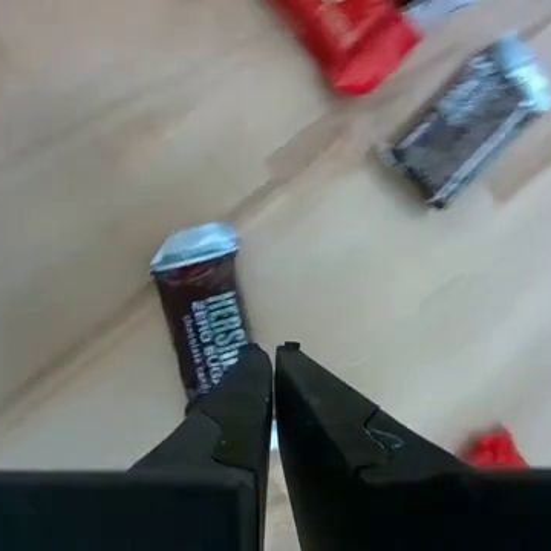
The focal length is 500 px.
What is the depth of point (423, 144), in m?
0.167
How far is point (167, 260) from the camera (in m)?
0.162
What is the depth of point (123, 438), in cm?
16.5
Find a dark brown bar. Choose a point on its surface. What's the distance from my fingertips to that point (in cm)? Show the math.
Where the fingertips would meet: at (273, 367), depth ~ 11.0 cm
Dark brown bar: at (199, 312), depth ~ 16.2 cm
Forward = object depth - fingertip depth = 16.2 - 11.0 = 5.2 cm
Right of the fingertips ~ -1.9 cm
Down from the fingertips ~ -0.8 cm
Straight-line distance = sqrt(forward**2 + right**2 + down**2) = sqrt(5.2**2 + (-1.9)**2 + (-0.8)**2) = 5.6 cm
